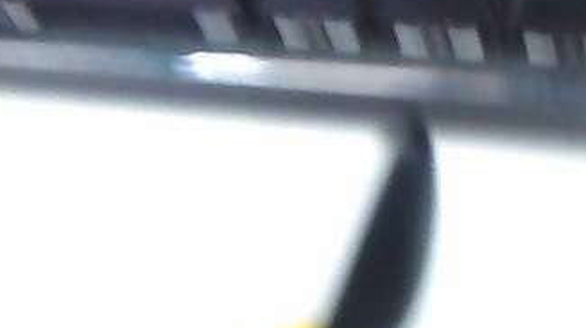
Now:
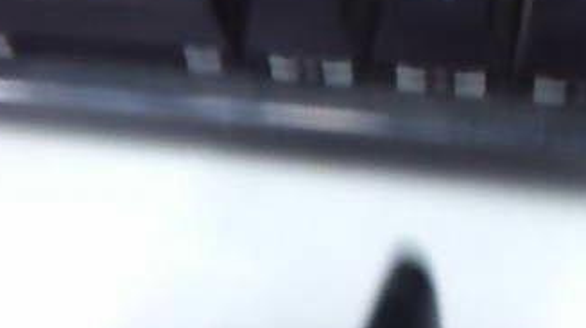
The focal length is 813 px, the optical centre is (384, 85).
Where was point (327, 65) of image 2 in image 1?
[329, 25]
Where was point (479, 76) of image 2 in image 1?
[473, 34]
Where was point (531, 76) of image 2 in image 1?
[521, 31]
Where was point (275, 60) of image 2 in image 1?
[280, 21]
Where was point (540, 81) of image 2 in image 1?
[529, 36]
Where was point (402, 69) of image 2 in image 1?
[400, 28]
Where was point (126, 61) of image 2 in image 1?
[141, 30]
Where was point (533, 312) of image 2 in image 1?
[525, 260]
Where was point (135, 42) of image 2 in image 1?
[151, 10]
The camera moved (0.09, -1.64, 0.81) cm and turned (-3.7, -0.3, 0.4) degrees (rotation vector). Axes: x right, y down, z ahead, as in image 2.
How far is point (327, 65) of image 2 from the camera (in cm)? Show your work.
Same point in image 1: (329, 25)
Lens distortion: small
Without the rotation = (329, 25) rotated by (3.7, 0.3, -0.4) degrees = (332, -28)
Disparity in y = -28 - 65 = -93 px
Pixels from centre = -28 - 85 = -113 px
Depth = (focal length * move down - pixels from centre * move ahead) / disparity = (813 * (-1.64) - (-113) * 0.81) / (-93) = (-1333.32 - (-91.53)) / (-93) = -1241.79 / (-93) = 13.4 cm
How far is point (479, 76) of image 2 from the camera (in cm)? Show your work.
Same point in image 1: (473, 34)
Lens distortion: small
Without the rotation = (473, 34) rotated by (3.7, 0.3, -0.4) degrees = (477, -20)
Disparity in y = -20 - 76 = -96 px
Pixels from centre = -20 - 85 = -105 px
Depth = (focal length * move down - pixels from centre * move ahead) / disparity = (813 * (-1.64) - (-105) * 0.81) / (-96) = (-1333.32 - (-85.05)) / (-96) = -1248.27 / (-96) = 13.0 cm
